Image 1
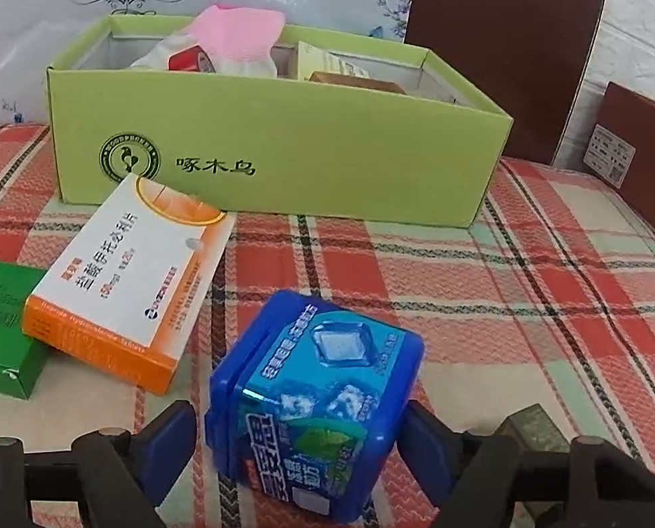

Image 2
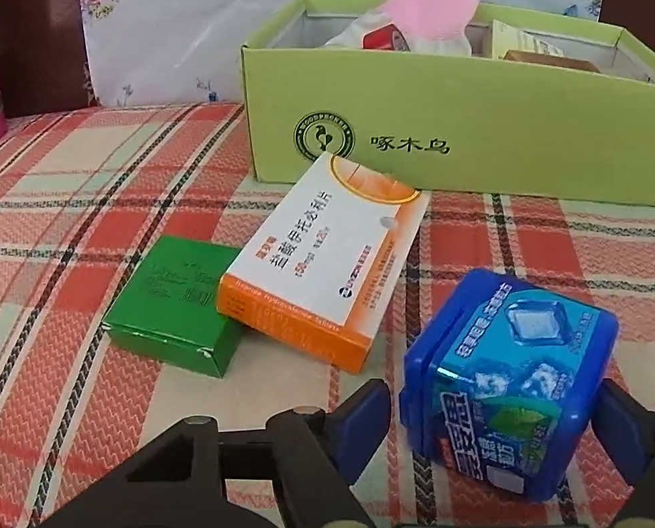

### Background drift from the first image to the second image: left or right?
right

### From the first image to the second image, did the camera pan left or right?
left

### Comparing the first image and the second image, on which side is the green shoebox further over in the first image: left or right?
left

